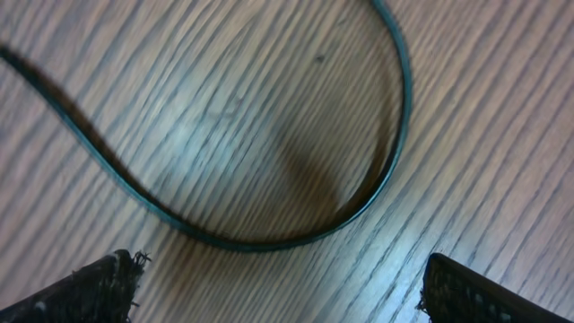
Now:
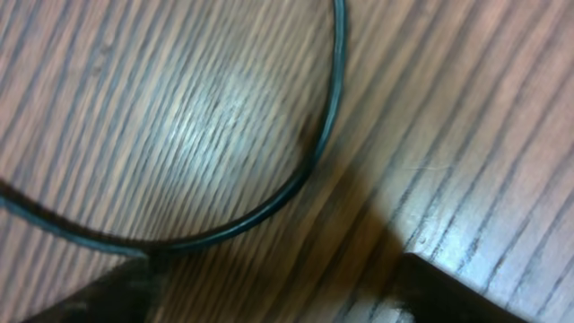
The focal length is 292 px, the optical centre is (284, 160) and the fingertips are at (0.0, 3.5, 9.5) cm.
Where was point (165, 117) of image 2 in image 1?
[275, 152]
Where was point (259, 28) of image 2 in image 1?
[347, 99]
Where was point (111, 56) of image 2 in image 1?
[241, 106]
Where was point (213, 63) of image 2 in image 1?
[313, 119]
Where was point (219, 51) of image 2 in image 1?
[317, 112]
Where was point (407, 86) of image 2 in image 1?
[439, 146]
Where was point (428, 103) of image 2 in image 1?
[450, 158]
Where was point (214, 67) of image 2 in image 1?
[314, 122]
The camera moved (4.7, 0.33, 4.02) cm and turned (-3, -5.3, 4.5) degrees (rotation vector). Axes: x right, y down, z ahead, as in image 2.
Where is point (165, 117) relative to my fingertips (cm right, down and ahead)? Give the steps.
In image 1: (275, 152)
Lens distortion: small
With the camera's turn undone = (275, 152) rotated by (3, 5.3, -4.5) degrees = (301, 136)
Disparity in x = 301 − 165 = 136 px
Pixels from centre = 301 − 284 = 17 px
Depth = (focal length × move right − pixels from centre × move ahead) / disparity = (292 × 4.7 − 17 × 4.02) / 136 = (1372.4 − 68.34) / 136 = 1304.06 / 136 = 9.6 cm
Right of the camera = (x − centre x) × depth / focal length = (165 − 284) × 9.6 / 292 = -3.9 cm
Down from the camera = (y − centre y) × depth / focal length = (117 − 160) × 9.6 / 292 = -1.4 cm
From the fingertips = (right, down, depth) − fingertips = (-3.9, -1.4, 9.6) − (0.0, 3.5, 9.5) = (-3.9, -4.9, 0.1) cm
Between the fingers? no
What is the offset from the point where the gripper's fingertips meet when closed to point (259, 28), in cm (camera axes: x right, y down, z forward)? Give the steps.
In image 1: (347, 99)
Lens distortion: small
With the camera's turn undone = (347, 99) rotated by (3, 5.3, -4.5) degrees = (371, 75)
Disparity in x = 371 − 259 = 112 px
Pixels from centre = 371 − 284 = 87 px
Depth = (focal length × move right − pixels from centre × move ahead) / disparity = (292 × 4.7 − 87 × 4.02) / 112 = (1372.4 − 349.74) / 112 = 1022.66 / 112 = 9.1 cm
Right of the camera = (x − centre x) × depth / focal length = (259 − 284) × 9.1 / 292 = -0.8 cm
Down from the camera = (y − centre y) × depth / focal length = (28 − 160) × 9.1 / 292 = -4.1 cm
From the fingertips = (right, down, depth) − fingertips = (-0.8, -4.1, 9.1) − (0.0, 3.5, 9.5) = (-0.8, -7.6, -0.4) cm
Between the fingers? no
